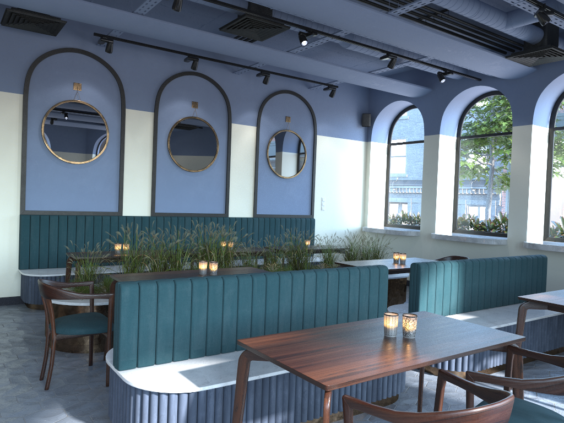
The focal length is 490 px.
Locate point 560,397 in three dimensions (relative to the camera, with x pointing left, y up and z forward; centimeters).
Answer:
(-218, -146, 382)

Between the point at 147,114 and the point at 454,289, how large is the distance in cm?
491

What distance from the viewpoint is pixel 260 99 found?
8257mm

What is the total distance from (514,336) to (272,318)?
1507mm

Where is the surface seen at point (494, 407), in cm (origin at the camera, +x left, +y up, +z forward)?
(-72, -67, 167)

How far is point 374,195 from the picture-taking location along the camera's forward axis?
384 inches

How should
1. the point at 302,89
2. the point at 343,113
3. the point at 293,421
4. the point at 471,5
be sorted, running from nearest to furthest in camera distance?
1. the point at 293,421
2. the point at 471,5
3. the point at 302,89
4. the point at 343,113

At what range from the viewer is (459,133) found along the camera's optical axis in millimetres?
8538

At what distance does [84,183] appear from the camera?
668cm

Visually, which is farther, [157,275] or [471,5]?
[471,5]

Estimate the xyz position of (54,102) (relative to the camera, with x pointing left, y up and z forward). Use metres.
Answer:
(2.99, 1.43, 6.42)

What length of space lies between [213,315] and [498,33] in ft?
19.6

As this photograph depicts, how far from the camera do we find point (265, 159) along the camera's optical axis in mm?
8354

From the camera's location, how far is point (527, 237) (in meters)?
7.06

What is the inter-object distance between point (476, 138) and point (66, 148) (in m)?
6.44

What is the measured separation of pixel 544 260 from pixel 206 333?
13.7 ft

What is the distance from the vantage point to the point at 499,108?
313 inches

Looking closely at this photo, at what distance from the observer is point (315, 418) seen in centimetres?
311

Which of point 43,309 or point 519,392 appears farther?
point 43,309

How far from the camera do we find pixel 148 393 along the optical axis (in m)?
2.62

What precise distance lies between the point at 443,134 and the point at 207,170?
13.3ft

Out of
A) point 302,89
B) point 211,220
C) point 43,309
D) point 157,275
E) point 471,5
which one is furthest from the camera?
point 302,89

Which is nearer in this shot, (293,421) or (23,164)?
(293,421)
